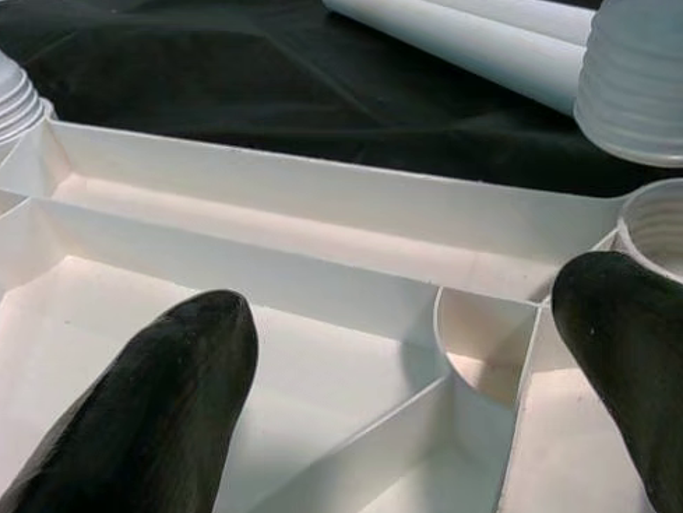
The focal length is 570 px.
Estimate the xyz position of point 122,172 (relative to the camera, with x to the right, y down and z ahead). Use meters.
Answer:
(-0.093, -0.036, 0.240)

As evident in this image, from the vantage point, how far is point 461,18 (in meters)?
0.303

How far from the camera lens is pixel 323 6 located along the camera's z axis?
381mm

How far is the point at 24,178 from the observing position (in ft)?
0.741

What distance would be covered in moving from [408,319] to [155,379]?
0.372ft

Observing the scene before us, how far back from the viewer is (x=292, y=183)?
8.39 inches

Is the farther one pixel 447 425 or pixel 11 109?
pixel 11 109

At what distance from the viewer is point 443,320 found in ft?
0.556

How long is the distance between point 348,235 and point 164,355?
0.141m

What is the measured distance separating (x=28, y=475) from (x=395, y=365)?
0.122 m

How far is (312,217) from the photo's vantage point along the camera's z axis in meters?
0.218

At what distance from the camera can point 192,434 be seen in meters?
0.075

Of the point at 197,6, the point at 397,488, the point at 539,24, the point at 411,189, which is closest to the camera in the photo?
the point at 397,488

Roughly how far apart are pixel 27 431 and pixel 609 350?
170 millimetres

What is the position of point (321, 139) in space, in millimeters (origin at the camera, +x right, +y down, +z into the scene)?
(-9, -56, 268)

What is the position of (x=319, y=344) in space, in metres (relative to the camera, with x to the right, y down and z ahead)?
(-0.007, 0.029, 0.183)

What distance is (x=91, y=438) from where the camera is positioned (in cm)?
6.2

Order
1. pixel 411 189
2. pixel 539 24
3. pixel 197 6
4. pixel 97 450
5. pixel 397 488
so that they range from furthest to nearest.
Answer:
pixel 197 6 > pixel 539 24 > pixel 411 189 > pixel 397 488 > pixel 97 450

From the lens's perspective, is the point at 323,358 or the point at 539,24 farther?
the point at 539,24

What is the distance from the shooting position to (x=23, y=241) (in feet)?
0.705

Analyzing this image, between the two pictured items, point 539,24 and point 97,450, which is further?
point 539,24

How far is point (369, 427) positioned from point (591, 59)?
4.62 inches

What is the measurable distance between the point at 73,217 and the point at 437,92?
7.21 inches
